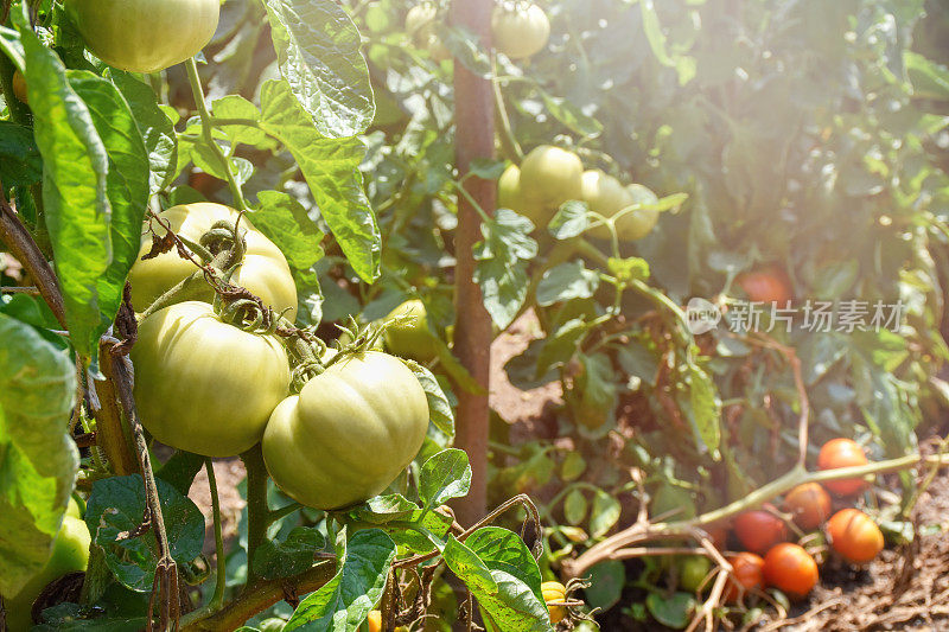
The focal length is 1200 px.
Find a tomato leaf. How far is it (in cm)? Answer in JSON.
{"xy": [326, 176], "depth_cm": 59.1}
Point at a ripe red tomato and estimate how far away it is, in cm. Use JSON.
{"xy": [790, 569], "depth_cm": 130.5}
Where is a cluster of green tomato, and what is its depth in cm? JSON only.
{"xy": [255, 381], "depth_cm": 52.8}
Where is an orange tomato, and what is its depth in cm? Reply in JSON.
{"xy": [854, 536], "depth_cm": 136.2}
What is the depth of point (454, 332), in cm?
101.9
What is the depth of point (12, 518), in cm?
43.2
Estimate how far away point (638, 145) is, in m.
1.42
